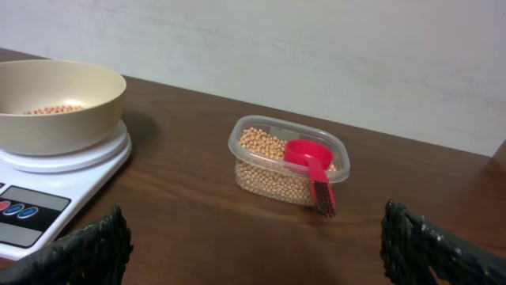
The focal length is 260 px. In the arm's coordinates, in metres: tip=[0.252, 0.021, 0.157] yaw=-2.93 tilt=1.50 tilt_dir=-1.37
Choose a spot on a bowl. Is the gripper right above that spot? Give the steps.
Bowl: pixel (43, 83)
Where the gripper would land: below the picture
Error right in the picture ~ -0.280 m
Error up in the picture ~ 0.276 m
Picture right, in the arm's axes = (cos(yaw), sin(yaw)) = (cos(-2.93), sin(-2.93)) = (-0.978, -0.210)
Picture up, in the arm's axes = (-sin(yaw), cos(yaw)) = (0.210, -0.978)
Move = error right * picture right + error up * picture up = -0.280 * (-0.978, -0.210) + 0.276 * (0.210, -0.978) = (0.332, -0.211) m
Goal = tip + move = (0.252, 0.021) + (0.332, -0.211) = (0.584, -0.190) m
Length of the move = sqrt(0.332**2 + (-0.211)**2) = 0.393 m
Lined up (within 0.02 m)? 0.393 >= 0.02, so no
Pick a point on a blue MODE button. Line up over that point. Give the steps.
Blue MODE button: pixel (28, 212)
Where the gripper would land: below the picture
Error right in the picture ~ -0.195 m
Error up in the picture ~ 0.115 m
Picture right, in the arm's axes = (cos(yaw), sin(yaw)) = (cos(-2.93), sin(-2.93)) = (-0.978, -0.210)
Picture up, in the arm's axes = (-sin(yaw), cos(yaw)) = (0.210, -0.978)
Move = error right * picture right + error up * picture up = -0.195 * (-0.978, -0.210) + 0.115 * (0.210, -0.978) = (0.215, -0.072) m
Goal = tip + move = (0.252, 0.021) + (0.215, -0.072) = (0.467, -0.051) m
Length of the move = sqrt(0.215**2 + (-0.072)**2) = 0.227 m
Lined up before the move (within 0.02 m)? 0.227 >= 0.02, so no
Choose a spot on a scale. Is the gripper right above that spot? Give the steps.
Scale: pixel (50, 184)
Where the gripper would land: below the picture
Error right in the picture ~ -0.199 m
Error up in the picture ~ 0.150 m
Picture right, in the arm's axes = (cos(yaw), sin(yaw)) = (cos(-2.93), sin(-2.93)) = (-0.978, -0.210)
Picture up, in the arm's axes = (-sin(yaw), cos(yaw)) = (0.210, -0.978)
Move = error right * picture right + error up * picture up = -0.199 * (-0.978, -0.210) + 0.150 * (0.210, -0.978) = (0.226, -0.105) m
Goal = tip + move = (0.252, 0.021) + (0.226, -0.105) = (0.478, -0.084) m
Length of the move = sqrt(0.226**2 + (-0.105)**2) = 0.249 m
Lined up (within 0.02 m)? 0.249 >= 0.02, so no
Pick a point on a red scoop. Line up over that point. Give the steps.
Red scoop: pixel (306, 153)
Where the gripper would land: below the picture
Error right in the picture ~ 0.093 m
Error up in the picture ~ 0.240 m
Picture right, in the arm's axes = (cos(yaw), sin(yaw)) = (cos(-2.93), sin(-2.93)) = (-0.978, -0.210)
Picture up, in the arm's axes = (-sin(yaw), cos(yaw)) = (0.210, -0.978)
Move = error right * picture right + error up * picture up = 0.093 * (-0.978, -0.210) + 0.240 * (0.210, -0.978) = (-0.041, -0.254) m
Goal = tip + move = (0.252, 0.021) + (-0.041, -0.254) = (0.211, -0.233) m
Length of the move = sqrt((-0.041)**2 + (-0.254)**2) = 0.257 m
Lined up before the move (within 0.02 m)? 0.257 >= 0.02, so no
